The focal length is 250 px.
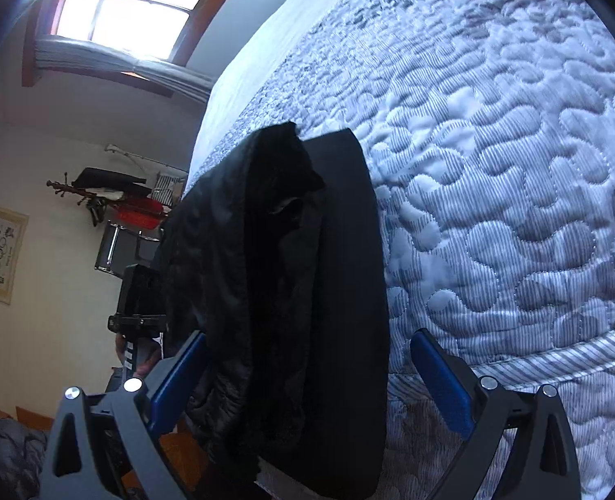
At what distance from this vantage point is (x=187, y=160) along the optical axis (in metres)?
2.362

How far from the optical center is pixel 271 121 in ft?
1.158

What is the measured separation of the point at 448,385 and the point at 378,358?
0.160 feet

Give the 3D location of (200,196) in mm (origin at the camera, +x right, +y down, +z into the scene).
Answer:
(-52, -27, 114)

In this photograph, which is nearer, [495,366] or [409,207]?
[495,366]

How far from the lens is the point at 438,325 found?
0.351 ft

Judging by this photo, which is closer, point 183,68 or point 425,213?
point 425,213

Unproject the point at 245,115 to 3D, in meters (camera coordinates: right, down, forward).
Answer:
(-0.146, -0.320, 0.522)

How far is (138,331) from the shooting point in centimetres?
24.9

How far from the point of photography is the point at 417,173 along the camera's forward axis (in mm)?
127

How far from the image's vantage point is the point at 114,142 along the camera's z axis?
181.7cm

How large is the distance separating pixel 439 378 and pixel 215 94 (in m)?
1.379

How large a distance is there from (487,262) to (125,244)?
2.014 metres

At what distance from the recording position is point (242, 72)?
76.9cm

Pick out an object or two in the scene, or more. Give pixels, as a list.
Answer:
- window (139,18)
- pants (286,291)

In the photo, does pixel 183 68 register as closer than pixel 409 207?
No

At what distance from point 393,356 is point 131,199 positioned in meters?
2.291

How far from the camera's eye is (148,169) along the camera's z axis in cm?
214.6
